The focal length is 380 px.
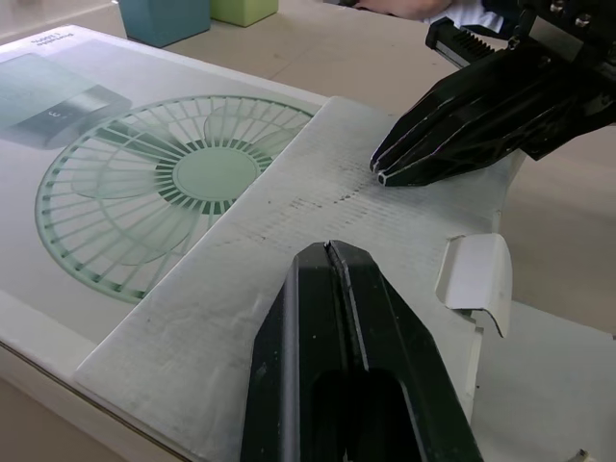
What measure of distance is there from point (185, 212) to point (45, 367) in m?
0.054

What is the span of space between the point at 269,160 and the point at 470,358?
0.303 feet

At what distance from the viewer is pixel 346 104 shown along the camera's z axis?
173 mm

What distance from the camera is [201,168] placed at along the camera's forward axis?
133 mm

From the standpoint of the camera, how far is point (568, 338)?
0.614ft

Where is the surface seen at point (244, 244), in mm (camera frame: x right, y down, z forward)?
(-18, 4, 110)

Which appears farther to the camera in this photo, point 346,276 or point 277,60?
point 277,60

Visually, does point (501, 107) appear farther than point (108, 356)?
Yes

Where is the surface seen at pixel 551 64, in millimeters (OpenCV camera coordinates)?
(86, -58, 133)

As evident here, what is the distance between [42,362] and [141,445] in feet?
0.097

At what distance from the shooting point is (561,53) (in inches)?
5.10

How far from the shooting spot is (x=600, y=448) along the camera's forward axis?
0.152 meters

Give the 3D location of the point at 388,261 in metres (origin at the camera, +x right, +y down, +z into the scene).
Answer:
(0.023, 0.009, 0.111)

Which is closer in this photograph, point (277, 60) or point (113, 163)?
point (113, 163)

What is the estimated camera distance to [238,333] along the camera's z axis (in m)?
0.090

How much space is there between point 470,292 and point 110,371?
0.090m

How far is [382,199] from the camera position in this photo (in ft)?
0.426

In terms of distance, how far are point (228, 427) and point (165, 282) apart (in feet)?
0.135

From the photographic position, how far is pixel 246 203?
0.402 ft

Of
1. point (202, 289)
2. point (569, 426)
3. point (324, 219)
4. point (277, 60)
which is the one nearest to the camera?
point (202, 289)

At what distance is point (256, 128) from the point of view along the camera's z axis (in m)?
0.154

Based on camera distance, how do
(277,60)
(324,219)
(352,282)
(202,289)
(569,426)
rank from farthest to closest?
(277,60) → (569,426) → (324,219) → (202,289) → (352,282)

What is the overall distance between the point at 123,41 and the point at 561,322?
27.3cm
